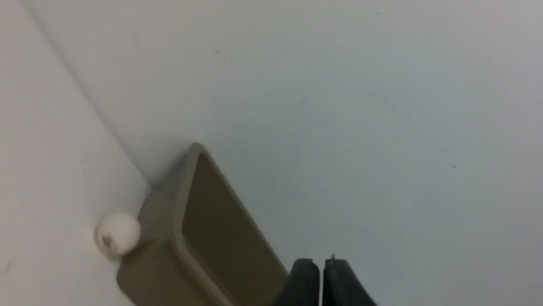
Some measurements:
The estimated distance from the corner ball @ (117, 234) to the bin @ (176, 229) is 6.9 cm.
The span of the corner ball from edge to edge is 4.6 cm.
